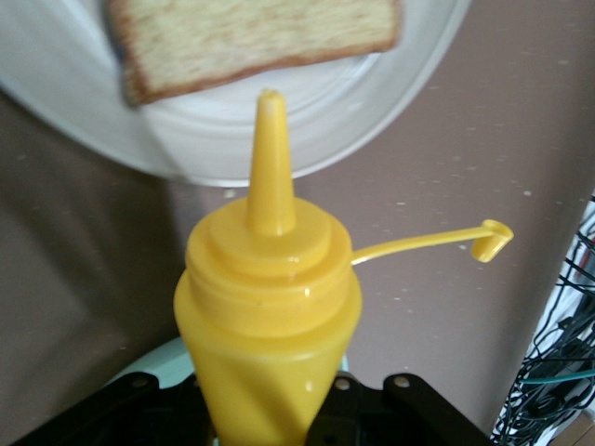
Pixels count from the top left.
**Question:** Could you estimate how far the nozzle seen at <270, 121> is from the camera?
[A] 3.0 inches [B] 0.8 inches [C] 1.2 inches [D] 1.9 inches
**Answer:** [A] 3.0 inches

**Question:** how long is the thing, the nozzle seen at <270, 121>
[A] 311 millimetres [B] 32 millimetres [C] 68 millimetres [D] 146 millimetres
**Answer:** [B] 32 millimetres

